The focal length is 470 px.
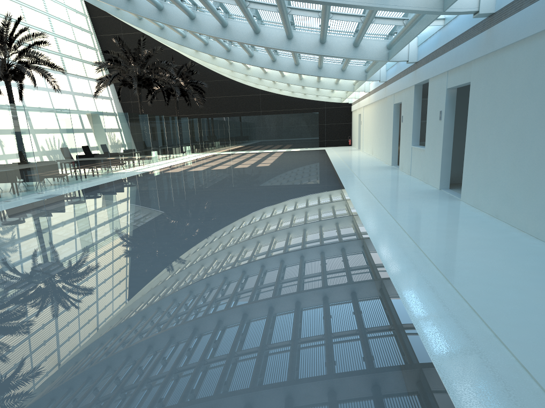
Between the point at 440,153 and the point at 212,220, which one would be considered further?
the point at 440,153

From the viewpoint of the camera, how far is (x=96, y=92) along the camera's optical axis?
2810cm

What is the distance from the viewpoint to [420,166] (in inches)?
542

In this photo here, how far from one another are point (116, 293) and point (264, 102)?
3556cm

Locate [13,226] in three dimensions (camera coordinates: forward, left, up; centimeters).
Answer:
(960, 528, -45)

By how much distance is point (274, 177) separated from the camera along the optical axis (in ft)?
55.9

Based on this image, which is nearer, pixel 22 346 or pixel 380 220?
pixel 22 346

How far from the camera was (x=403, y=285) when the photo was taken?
4836 mm

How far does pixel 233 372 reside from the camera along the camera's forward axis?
3.15 meters

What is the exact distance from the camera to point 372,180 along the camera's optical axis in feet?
47.0

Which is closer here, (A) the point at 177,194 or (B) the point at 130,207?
(B) the point at 130,207

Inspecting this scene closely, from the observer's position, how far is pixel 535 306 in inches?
158

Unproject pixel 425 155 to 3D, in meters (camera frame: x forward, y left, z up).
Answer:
(13.13, -4.15, 1.29)

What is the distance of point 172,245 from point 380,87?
1729 cm

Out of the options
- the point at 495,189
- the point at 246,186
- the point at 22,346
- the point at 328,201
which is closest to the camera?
the point at 22,346

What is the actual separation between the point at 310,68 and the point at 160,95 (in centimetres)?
2239

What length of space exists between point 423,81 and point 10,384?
42.2ft

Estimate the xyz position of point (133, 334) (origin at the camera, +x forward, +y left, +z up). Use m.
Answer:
(3.90, 1.20, -1.11)

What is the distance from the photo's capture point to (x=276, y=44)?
14.6 m

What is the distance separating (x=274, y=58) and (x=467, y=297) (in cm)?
1696

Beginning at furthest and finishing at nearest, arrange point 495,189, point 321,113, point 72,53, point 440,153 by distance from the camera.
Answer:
point 321,113, point 72,53, point 440,153, point 495,189

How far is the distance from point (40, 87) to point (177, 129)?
8057 mm

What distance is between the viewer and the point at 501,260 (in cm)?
543
